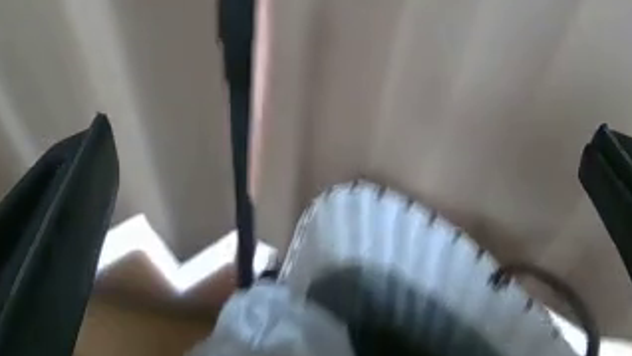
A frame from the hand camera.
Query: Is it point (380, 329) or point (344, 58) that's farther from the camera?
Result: point (380, 329)
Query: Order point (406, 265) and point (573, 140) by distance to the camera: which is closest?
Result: point (573, 140)
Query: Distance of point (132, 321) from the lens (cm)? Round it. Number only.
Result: 116
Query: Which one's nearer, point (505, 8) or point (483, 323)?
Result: point (505, 8)
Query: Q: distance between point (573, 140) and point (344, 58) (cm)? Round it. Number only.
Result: 28
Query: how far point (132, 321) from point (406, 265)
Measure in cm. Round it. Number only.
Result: 55
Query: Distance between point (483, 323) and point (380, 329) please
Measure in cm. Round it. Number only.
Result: 23
